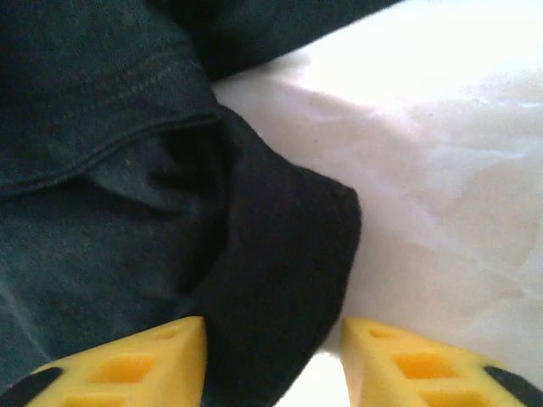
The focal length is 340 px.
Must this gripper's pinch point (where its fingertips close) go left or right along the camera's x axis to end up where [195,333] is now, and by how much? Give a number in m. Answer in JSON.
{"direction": "left", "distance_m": 0.019}

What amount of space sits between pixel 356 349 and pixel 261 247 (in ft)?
0.11

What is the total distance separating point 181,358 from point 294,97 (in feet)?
0.27

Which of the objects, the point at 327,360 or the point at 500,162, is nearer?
the point at 500,162

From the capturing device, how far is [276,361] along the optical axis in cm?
8.6

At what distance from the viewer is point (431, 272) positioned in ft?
0.30

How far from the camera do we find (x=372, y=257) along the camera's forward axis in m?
0.10

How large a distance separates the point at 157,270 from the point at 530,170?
9.9 centimetres

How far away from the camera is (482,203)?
8.6 cm

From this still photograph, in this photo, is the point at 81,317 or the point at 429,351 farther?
the point at 81,317

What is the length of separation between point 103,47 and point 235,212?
5.9 centimetres

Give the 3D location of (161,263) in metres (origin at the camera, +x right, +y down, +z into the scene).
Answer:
(-0.030, 0.015, 0.091)

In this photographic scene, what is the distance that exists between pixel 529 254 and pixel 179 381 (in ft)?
0.29

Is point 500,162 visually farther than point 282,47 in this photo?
No

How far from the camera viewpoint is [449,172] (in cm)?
8.9

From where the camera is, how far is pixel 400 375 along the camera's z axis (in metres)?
0.06

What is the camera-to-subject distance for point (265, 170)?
0.293 ft

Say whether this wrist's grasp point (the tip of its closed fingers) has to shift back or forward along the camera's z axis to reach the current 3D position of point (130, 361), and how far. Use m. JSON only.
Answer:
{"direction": "back", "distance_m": 0.022}

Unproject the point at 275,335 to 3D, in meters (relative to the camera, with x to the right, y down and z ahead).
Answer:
(0.001, 0.033, 0.086)

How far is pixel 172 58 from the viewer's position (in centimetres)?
9.2

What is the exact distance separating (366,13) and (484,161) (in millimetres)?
54

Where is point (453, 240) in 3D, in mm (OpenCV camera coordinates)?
(49, 9, 89)

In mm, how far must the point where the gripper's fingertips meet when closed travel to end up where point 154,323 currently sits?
34

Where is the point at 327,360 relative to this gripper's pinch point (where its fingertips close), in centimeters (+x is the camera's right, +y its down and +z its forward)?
(1.7, 1.3, 1.1)

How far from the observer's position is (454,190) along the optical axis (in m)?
0.09
